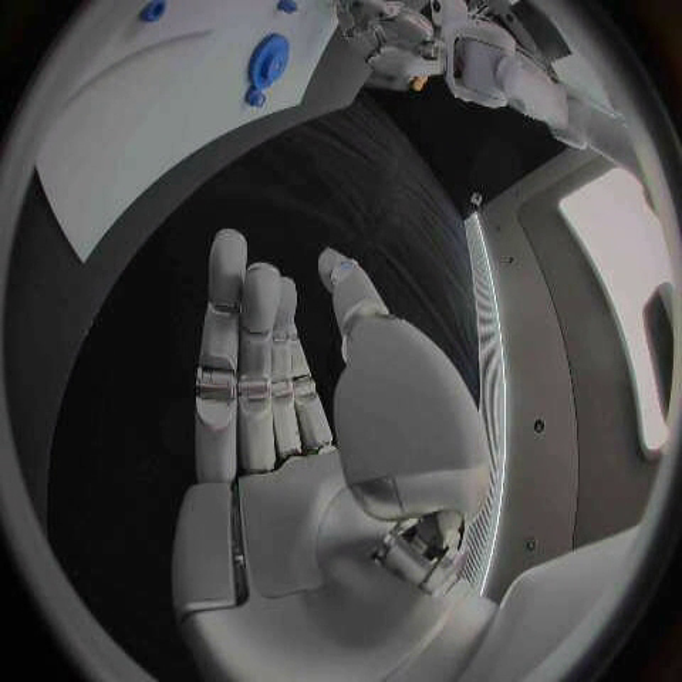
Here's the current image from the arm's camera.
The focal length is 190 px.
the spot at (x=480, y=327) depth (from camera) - 1.50 meters
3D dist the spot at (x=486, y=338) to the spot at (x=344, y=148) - 1.72 meters
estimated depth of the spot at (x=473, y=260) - 1.86 meters
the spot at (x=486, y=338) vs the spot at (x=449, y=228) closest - the spot at (x=486, y=338)
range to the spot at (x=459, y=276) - 1.53 meters
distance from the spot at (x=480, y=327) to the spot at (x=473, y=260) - 0.81 meters
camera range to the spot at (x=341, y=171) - 0.90 meters
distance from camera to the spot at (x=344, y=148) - 0.97 meters
